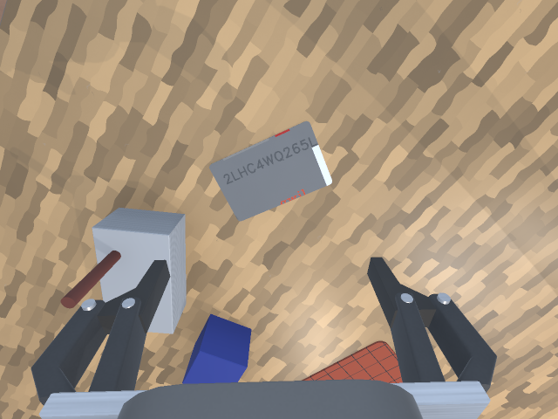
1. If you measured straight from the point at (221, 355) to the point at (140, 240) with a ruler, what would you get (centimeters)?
12.3
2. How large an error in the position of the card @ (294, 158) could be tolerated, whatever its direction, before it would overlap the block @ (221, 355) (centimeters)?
10.7
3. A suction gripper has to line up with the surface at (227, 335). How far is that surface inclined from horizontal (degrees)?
90
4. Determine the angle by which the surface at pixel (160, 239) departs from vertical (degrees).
89
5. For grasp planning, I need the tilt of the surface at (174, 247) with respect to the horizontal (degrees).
90
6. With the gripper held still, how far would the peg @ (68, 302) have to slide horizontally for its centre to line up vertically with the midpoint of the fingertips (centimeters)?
12.2
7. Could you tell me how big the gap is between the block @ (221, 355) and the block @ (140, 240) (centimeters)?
2.6
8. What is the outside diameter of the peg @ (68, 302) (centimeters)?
0.8
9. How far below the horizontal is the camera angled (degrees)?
68
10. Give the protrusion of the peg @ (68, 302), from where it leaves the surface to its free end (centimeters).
5.2
